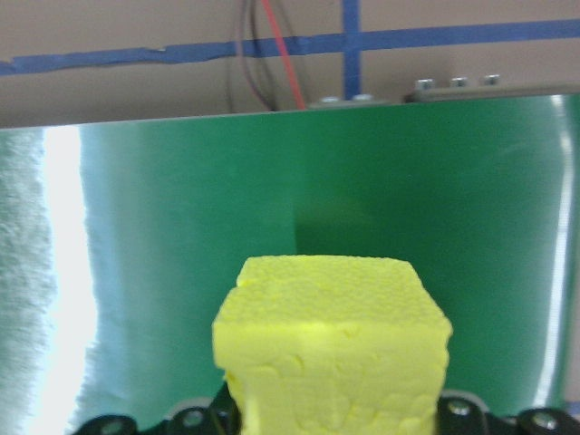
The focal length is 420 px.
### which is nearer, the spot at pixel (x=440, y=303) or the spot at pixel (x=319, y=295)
the spot at pixel (x=319, y=295)

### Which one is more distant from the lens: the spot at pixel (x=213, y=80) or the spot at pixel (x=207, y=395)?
the spot at pixel (x=213, y=80)

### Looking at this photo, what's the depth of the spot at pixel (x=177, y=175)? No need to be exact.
19 centimeters

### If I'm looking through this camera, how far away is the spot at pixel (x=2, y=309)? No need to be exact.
20 centimeters

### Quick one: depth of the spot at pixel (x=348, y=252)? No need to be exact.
19 centimeters

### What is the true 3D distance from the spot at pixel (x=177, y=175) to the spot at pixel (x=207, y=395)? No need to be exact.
11 centimeters

